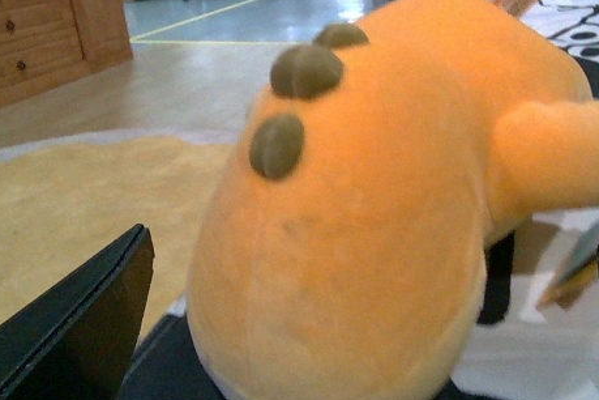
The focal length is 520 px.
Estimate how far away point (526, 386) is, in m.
0.195
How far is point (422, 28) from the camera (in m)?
0.219
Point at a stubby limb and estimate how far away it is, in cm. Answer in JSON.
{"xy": [564, 153], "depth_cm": 18.3}
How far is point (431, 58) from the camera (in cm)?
18.3
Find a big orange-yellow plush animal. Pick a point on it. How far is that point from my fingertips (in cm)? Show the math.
Where the fingertips would meet: pixel (370, 247), depth ≈ 10.0 cm
Big orange-yellow plush animal: pixel (368, 164), depth ≈ 14.6 cm
Forward = object depth − fingertip depth = 14.6 − 10.0 = 4.6 cm
Right of the fingertips ≈ 0.3 cm
Down from the fingertips ≈ -1.3 cm
Distance = √(forward² + right² + down²) = √(4.6² + 0.3² + (-1.3)²) = 4.8 cm
